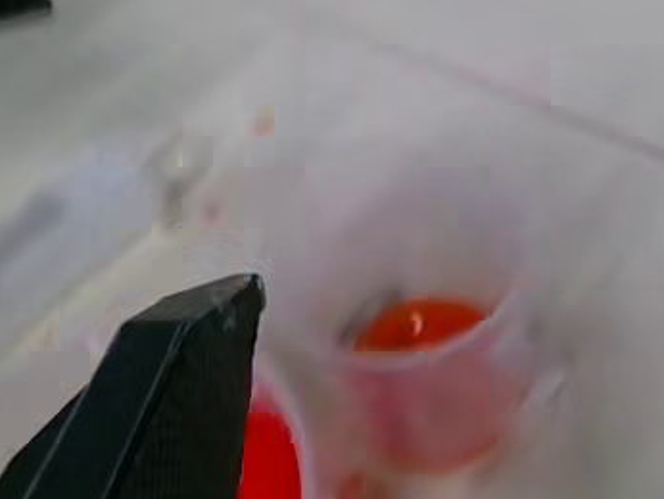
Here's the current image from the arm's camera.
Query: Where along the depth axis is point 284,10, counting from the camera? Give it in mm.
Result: Estimated at 457 mm.
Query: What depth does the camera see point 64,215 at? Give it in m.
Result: Close to 0.385 m.
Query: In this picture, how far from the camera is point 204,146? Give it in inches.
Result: Close to 15.6 in.
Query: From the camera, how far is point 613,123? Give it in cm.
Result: Estimated at 34.1 cm.
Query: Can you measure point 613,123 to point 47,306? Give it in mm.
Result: Just about 267 mm.
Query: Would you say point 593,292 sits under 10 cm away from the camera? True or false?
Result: False.
